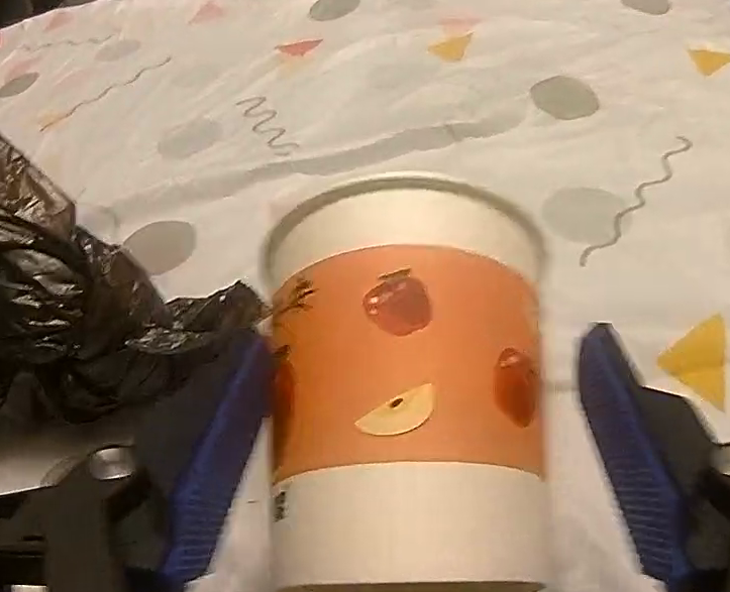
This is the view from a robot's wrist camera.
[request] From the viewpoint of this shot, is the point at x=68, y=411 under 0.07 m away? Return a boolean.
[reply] False
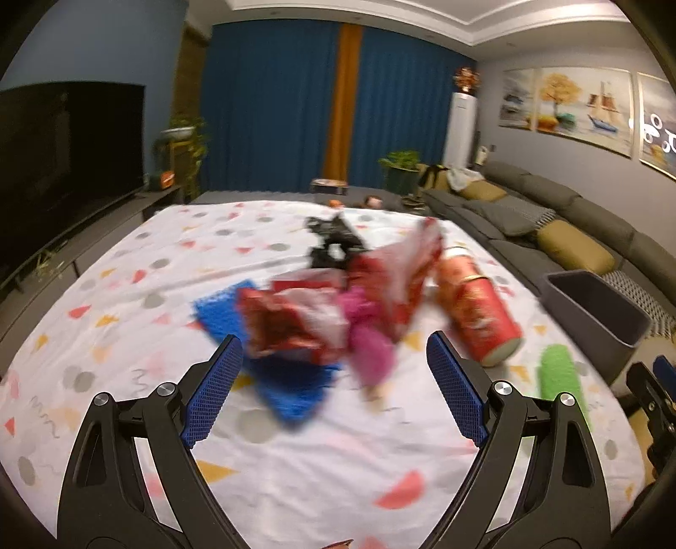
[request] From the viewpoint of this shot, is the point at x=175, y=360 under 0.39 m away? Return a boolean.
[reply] True
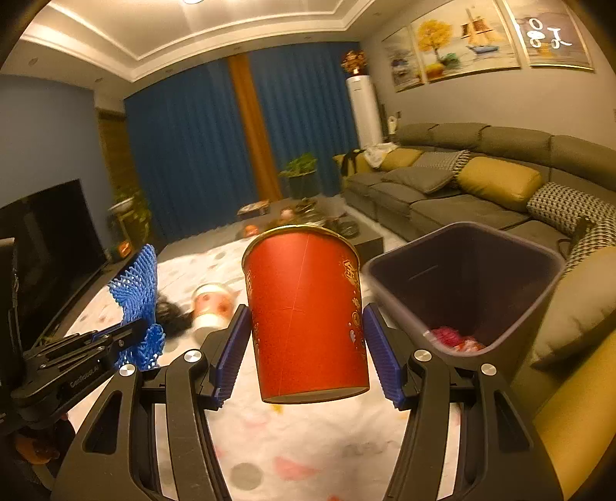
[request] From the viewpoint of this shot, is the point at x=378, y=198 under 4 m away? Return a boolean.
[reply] True
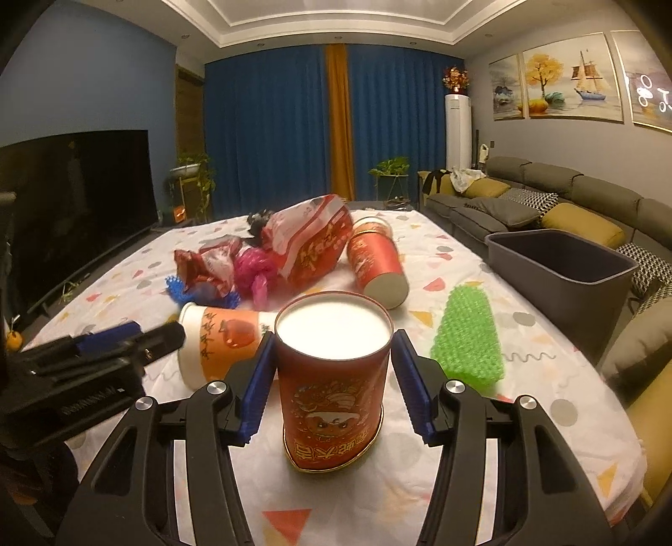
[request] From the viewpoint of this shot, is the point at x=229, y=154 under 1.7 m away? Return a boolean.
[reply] False
